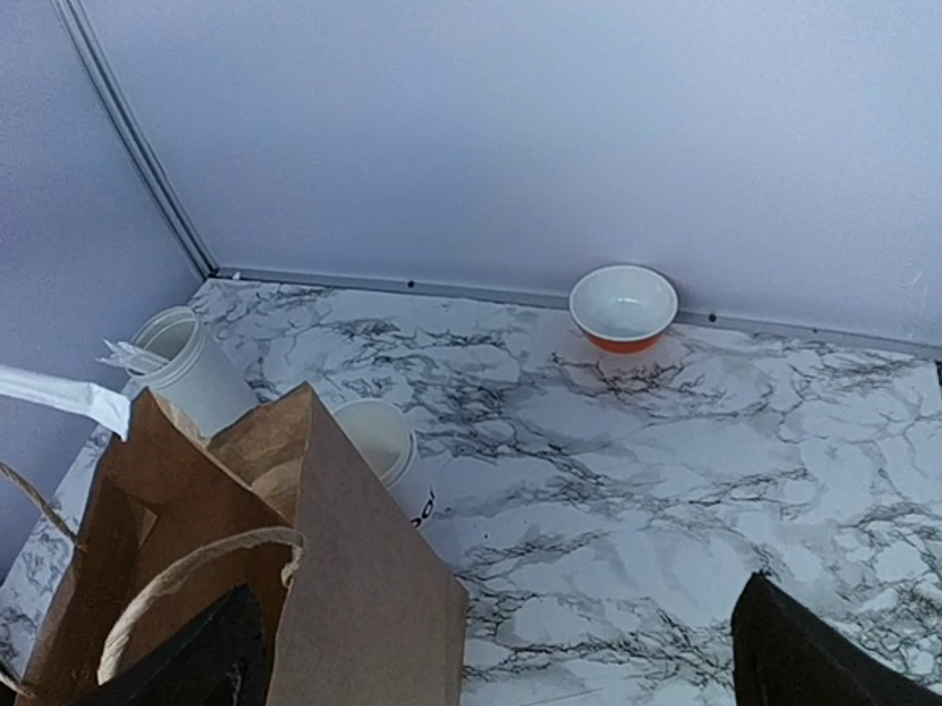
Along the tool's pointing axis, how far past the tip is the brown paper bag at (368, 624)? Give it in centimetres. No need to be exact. 9 cm
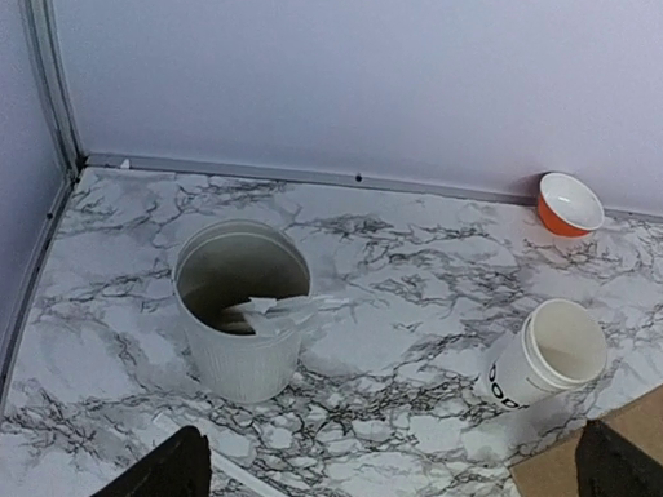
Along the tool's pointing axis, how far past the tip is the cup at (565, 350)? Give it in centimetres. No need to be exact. 26 cm
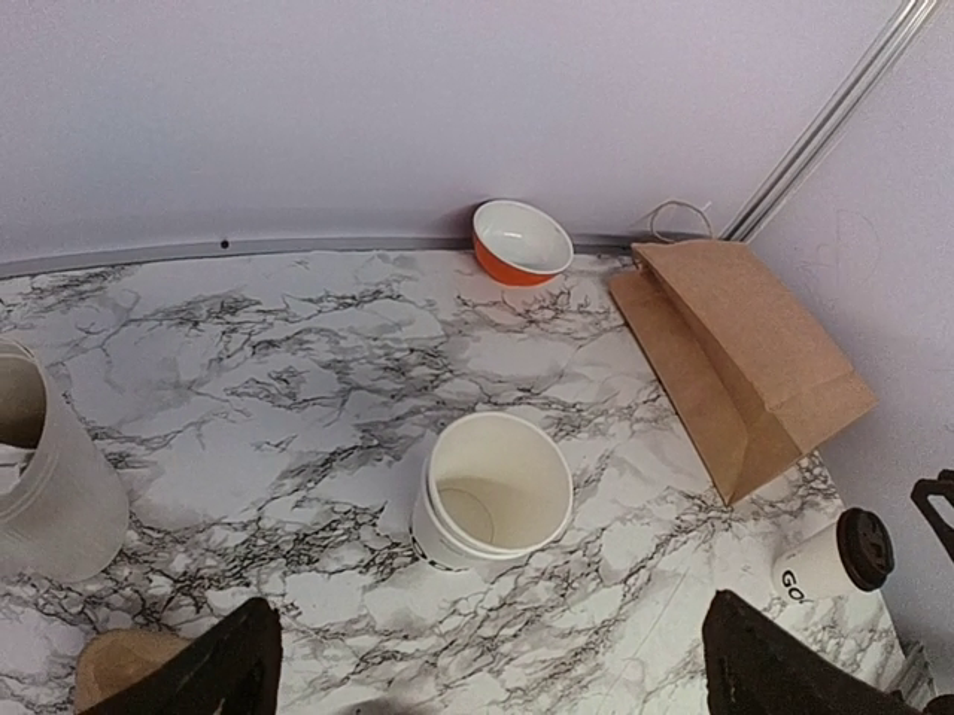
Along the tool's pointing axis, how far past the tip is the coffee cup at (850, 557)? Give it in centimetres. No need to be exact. 19 cm
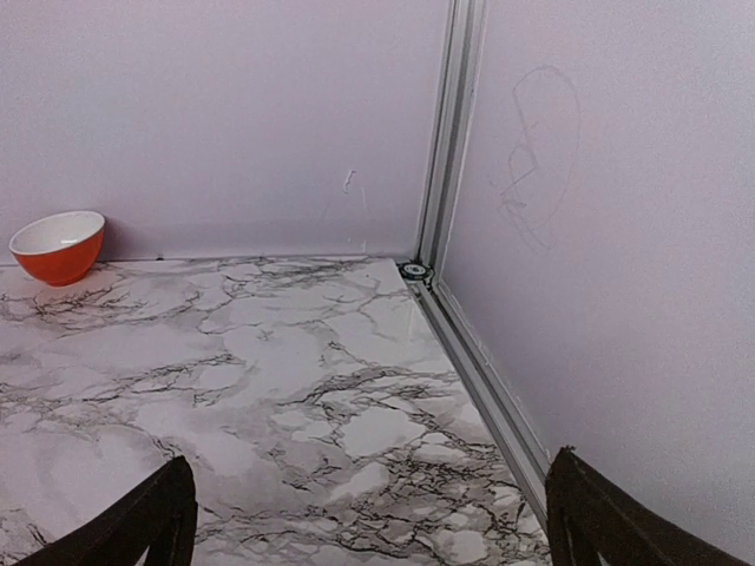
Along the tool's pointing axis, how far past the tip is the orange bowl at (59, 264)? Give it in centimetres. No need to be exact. 24 cm
